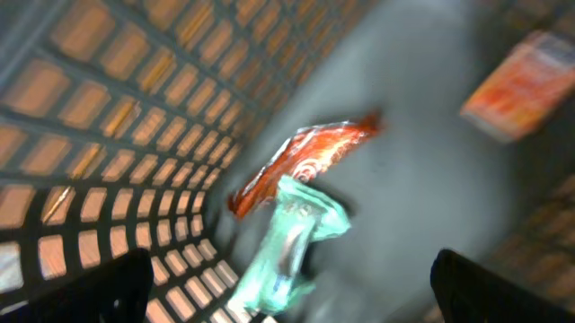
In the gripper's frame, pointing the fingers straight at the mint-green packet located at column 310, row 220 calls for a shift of 18 millimeters right and 90 millimeters down.
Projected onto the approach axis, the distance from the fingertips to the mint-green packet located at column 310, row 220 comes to 142 millimeters.
